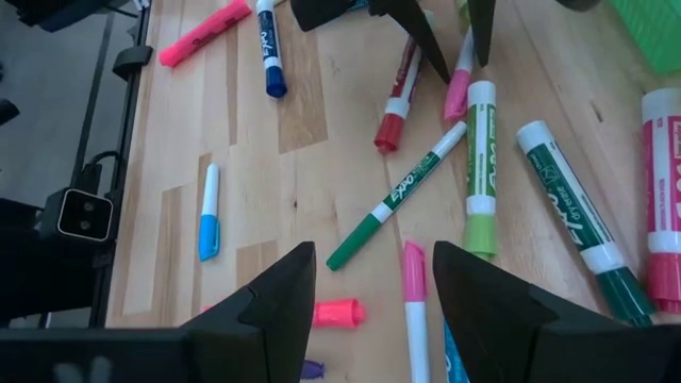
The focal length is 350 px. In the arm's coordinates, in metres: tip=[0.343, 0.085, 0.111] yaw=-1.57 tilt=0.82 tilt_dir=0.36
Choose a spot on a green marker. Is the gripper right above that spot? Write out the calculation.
Green marker: pixel (365, 230)
Where the gripper would land: (426, 292)
Error right in the image: about -0.037 m
Error up in the image: about 0.042 m
Image right, in the arm's axes = (cos(yaw), sin(yaw)) = (cos(-1.57), sin(-1.57)) = (0.001, -1.000)
Image up, in the arm's axes = (-sin(yaw), cos(yaw)) = (1.000, 0.001)
Move = error right * image right + error up * image up = -0.037 * (0.001, -1.000) + 0.042 * (1.000, 0.001) = (0.042, 0.037) m
Target = tip + move = (0.343, 0.085) + (0.042, 0.037) = (0.385, 0.122) m
Length of the move = sqrt(0.042^2 + 0.037^2) = 0.056 m
Lined up (within 0.02 m)? 0.056 >= 0.02, so no
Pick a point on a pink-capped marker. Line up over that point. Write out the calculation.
Pink-capped marker: pixel (415, 255)
Where the gripper would land: (426, 292)
Error right in the image: about -0.005 m
Error up in the image: about 0.023 m
Image right, in the arm's axes = (cos(yaw), sin(yaw)) = (cos(-1.57), sin(-1.57)) = (0.001, -1.000)
Image up, in the arm's axes = (-sin(yaw), cos(yaw)) = (1.000, 0.001)
Move = error right * image right + error up * image up = -0.005 * (0.001, -1.000) + 0.023 * (1.000, 0.001) = (0.023, 0.005) m
Target = tip + move = (0.343, 0.085) + (0.023, 0.005) = (0.366, 0.090) m
Length of the move = sqrt(0.023^2 + 0.005^2) = 0.024 m
Lined up already (within 0.02 m)? 0.024 >= 0.02, so no
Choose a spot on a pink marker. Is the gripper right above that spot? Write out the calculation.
Pink marker: pixel (454, 102)
Where the gripper would land: (426, 292)
Error right in the image: about 0.031 m
Error up in the image: about 0.125 m
Image right, in the arm's axes = (cos(yaw), sin(yaw)) = (cos(-1.57), sin(-1.57)) = (0.001, -1.000)
Image up, in the arm's axes = (-sin(yaw), cos(yaw)) = (1.000, 0.001)
Move = error right * image right + error up * image up = 0.031 * (0.001, -1.000) + 0.125 * (1.000, 0.001) = (0.125, -0.031) m
Target = tip + move = (0.343, 0.085) + (0.125, -0.031) = (0.468, 0.054) m
Length of the move = sqrt(0.125^2 + (-0.031)^2) = 0.129 m
Lined up (within 0.02 m)? 0.129 >= 0.02, so no
